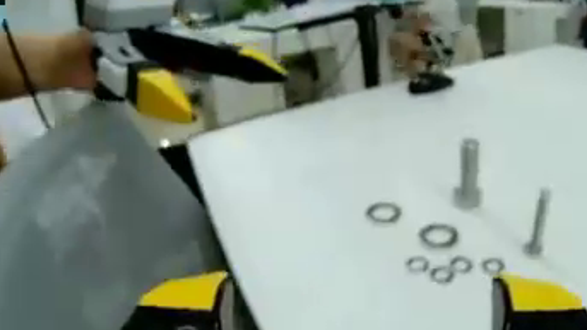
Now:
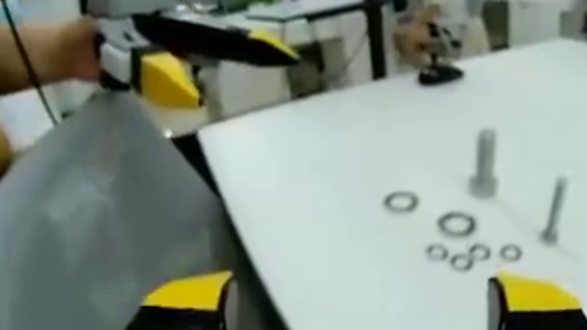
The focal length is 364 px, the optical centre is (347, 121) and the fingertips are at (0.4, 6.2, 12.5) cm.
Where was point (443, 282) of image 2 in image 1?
[424, 294]
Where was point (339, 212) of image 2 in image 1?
[323, 223]
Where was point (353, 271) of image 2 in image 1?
[333, 282]
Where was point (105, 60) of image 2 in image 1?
[102, 74]
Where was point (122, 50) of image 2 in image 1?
[118, 65]
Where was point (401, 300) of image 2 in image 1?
[379, 311]
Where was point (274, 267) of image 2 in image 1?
[257, 279]
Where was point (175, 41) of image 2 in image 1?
[169, 57]
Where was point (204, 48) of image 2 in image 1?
[197, 63]
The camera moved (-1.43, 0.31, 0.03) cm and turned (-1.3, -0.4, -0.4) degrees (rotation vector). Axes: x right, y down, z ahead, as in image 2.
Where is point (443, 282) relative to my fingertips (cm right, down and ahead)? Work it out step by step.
Same point in image 1: (424, 294)
Lens distortion: too large to triangulate
Estimated depth ≈ 24.6 cm
Right of the camera ≈ 7.1 cm
Down from the camera ≈ 12.0 cm
From the fingertips = (right, down, depth) − fingertips = (7.1, 12.0, 24.6) − (0.4, 6.2, 12.5) = (6.7, 5.8, 12.1) cm
Between the fingers? no
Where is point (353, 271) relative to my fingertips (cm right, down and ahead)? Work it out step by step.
Same point in image 1: (333, 282)
Lens distortion: too large to triangulate
Estimated depth ≈ 27.0 cm
Right of the camera ≈ 0.4 cm
Down from the camera ≈ 11.8 cm
From the fingertips = (right, down, depth) − fingertips = (0.4, 11.8, 27.0) − (0.4, 6.2, 12.5) = (0.0, 5.6, 14.5) cm
Between the fingers? no
